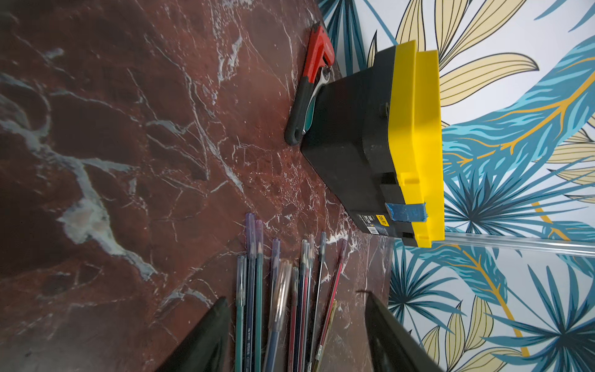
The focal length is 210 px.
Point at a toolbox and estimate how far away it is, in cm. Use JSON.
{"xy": [372, 138], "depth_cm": 23.8}
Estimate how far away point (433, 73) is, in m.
0.254
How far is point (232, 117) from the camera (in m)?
0.219
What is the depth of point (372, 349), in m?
0.087
